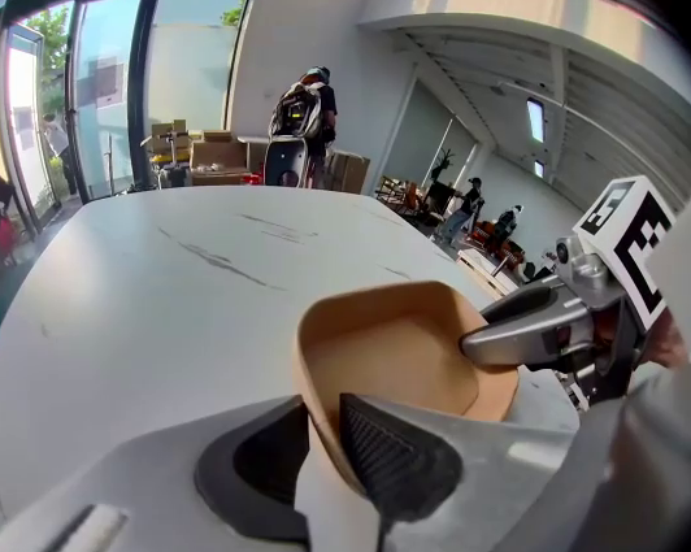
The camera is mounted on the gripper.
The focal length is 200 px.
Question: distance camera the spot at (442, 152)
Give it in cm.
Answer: approx. 361.6 centimetres

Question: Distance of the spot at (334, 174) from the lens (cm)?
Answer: approx. 202.7 centimetres

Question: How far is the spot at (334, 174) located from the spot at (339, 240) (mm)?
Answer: approx. 2026 millimetres

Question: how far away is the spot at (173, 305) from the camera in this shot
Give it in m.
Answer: approx. 0.127 metres

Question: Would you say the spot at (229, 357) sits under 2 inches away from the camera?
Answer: no

